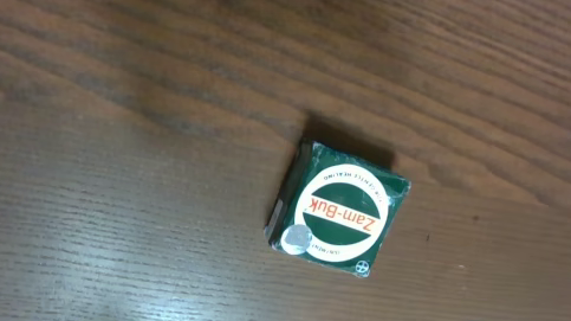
breadth of the green pack seen at (342, 196): 6.5 centimeters.
